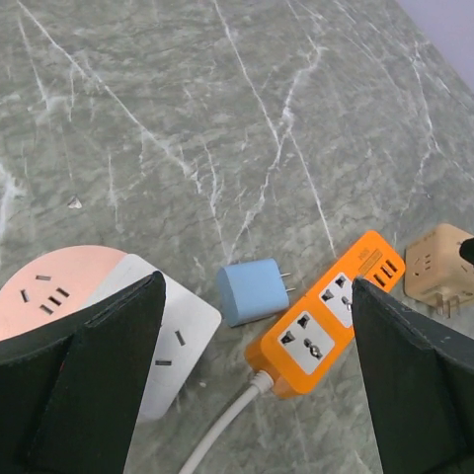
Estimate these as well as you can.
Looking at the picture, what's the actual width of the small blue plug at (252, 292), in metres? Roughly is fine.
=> About 0.05 metres.
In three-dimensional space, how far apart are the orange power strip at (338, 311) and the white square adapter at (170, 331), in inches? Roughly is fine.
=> 6 inches
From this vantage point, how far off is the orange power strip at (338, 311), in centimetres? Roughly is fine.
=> The orange power strip at (338, 311) sits about 29 centimetres away.
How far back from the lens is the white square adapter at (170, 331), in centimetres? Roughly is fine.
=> Estimated at 18 centimetres.
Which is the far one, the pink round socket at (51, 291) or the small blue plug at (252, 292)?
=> It's the small blue plug.
